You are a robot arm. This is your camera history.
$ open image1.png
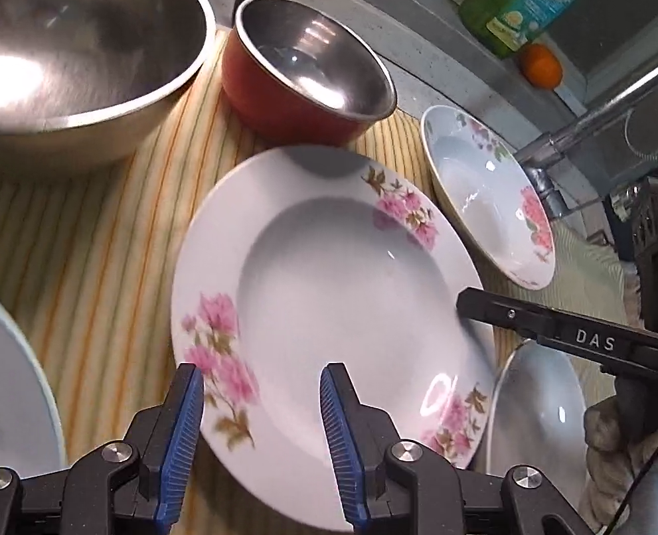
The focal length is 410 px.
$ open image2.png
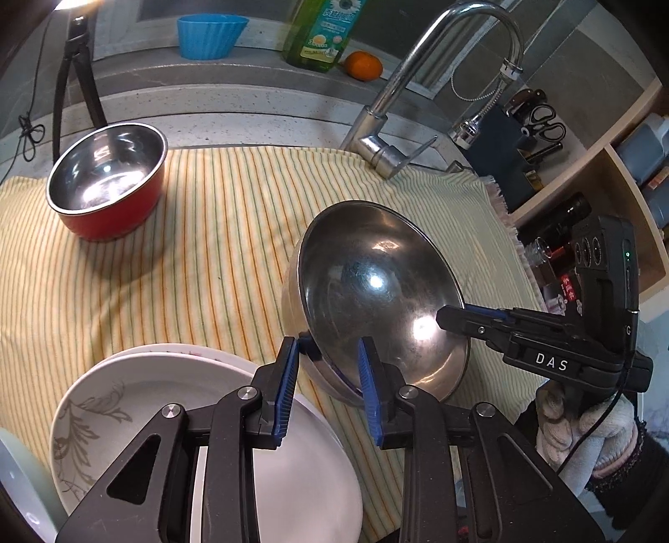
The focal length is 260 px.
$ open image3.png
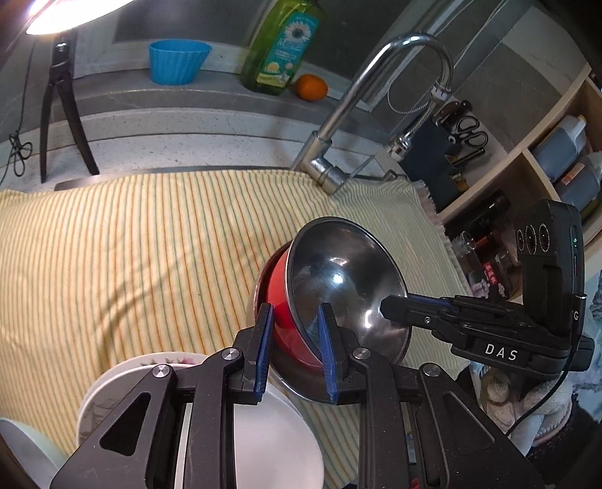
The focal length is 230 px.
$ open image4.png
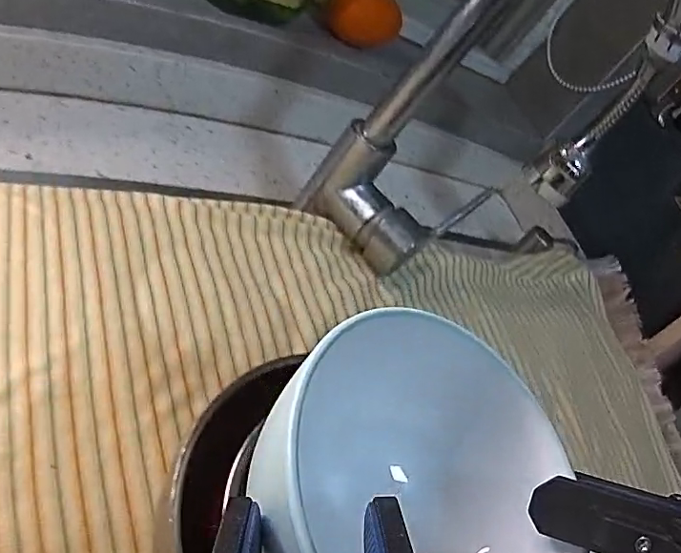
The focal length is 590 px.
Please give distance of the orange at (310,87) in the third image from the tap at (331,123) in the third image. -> 18.8 cm
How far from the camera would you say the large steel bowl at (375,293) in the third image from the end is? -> 18.3 cm
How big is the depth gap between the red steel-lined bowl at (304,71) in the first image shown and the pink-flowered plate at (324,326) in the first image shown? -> 4.5 cm
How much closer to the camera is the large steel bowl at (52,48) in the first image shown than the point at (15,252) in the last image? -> 10.9 cm
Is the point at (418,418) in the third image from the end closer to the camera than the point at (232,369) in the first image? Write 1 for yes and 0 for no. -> 1
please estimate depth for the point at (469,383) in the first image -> 23.4 cm
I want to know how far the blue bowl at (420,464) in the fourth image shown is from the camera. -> 17.0 cm
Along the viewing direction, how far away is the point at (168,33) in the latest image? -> 40.9 cm
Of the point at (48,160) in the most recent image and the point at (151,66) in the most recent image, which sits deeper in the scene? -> the point at (151,66) in the most recent image
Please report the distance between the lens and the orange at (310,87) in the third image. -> 39.2 cm
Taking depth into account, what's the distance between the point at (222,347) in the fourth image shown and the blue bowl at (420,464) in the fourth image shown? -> 14.7 cm
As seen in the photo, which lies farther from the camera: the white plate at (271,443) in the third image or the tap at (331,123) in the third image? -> the tap
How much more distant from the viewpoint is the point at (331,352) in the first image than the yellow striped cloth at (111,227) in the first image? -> 4.1 cm
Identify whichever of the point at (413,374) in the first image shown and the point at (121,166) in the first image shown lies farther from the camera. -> the point at (413,374) in the first image shown
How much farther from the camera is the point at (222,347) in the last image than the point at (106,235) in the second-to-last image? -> 11.2 cm
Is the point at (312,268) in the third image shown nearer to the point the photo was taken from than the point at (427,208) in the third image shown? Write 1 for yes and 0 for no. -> 1
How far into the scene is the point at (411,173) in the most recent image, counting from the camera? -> 60.3 cm
